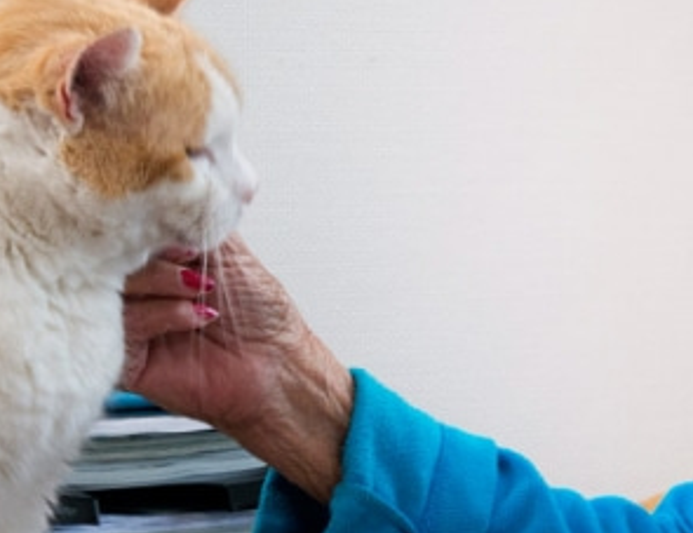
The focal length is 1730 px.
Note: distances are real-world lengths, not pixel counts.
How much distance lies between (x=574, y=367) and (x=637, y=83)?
1.13 ft

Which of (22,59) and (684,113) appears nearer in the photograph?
(22,59)

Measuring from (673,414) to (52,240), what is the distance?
4.25 feet

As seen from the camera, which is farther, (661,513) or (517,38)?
(517,38)

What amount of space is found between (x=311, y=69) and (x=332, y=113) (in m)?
0.05

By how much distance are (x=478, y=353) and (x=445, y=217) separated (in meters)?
0.16

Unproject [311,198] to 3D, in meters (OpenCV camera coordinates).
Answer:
(-0.04, -0.08, 1.92)

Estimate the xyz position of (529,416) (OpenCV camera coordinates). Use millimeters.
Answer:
(215, 177, 2023)

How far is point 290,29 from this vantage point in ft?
6.23

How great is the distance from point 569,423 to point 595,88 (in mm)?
397

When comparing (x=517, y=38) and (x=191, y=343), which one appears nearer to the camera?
(x=191, y=343)

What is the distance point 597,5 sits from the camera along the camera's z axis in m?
2.01

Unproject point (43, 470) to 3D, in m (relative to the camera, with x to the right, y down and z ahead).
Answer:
(-0.16, 0.11, 0.96)

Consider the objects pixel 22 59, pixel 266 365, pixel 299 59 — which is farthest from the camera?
pixel 299 59

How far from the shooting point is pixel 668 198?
80.8 inches

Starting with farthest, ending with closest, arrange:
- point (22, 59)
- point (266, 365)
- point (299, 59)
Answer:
point (299, 59) → point (266, 365) → point (22, 59)

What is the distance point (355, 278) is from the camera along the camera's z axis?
6.39ft

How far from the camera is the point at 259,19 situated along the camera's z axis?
6.19 ft

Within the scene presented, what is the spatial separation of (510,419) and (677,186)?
0.34m

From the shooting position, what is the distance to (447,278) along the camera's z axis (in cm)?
198

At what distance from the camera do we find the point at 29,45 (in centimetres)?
93

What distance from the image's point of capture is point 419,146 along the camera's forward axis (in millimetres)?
1958

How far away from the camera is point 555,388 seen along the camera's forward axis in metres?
2.03
